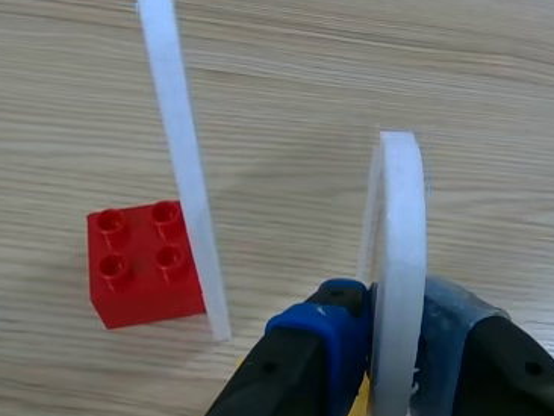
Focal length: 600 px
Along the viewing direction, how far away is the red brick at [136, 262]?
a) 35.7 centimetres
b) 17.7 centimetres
b)
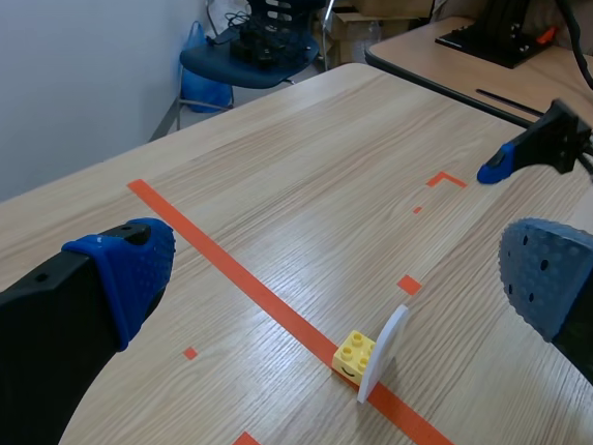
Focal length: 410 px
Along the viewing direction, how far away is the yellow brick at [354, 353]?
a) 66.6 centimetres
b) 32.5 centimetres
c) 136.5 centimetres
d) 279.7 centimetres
b)
